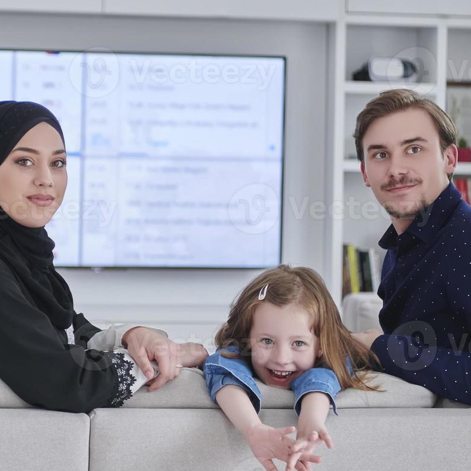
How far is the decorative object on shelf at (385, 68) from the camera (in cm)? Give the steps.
Opposite edges: (352, 73), (419, 74)
Real span: about 34.3 cm
Span in pixels = sqrt((419 - 352)^2 + (74 - 73)^2) = 67 px
Focal length: about 780 px
Distance from the camera = focal length * real span / span in pixels = 780 * 34.3 / 67 = 399.3 cm
